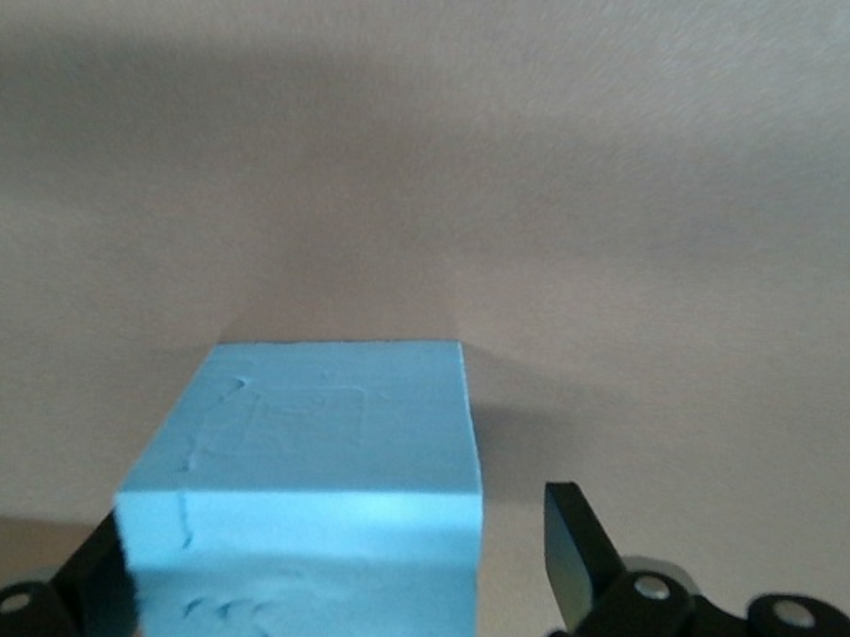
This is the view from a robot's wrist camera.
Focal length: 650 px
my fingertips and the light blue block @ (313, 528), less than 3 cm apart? No.
